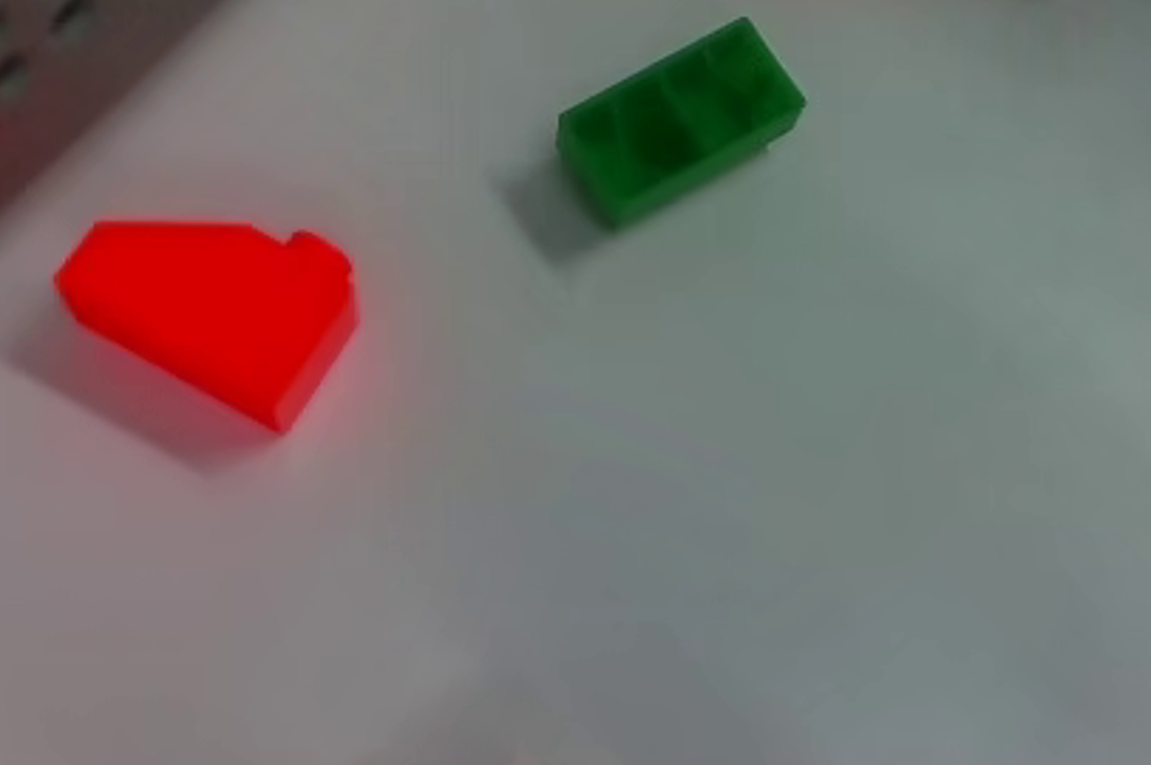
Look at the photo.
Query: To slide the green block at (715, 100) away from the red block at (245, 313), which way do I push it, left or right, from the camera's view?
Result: right
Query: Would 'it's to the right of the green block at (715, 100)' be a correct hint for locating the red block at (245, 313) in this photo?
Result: no
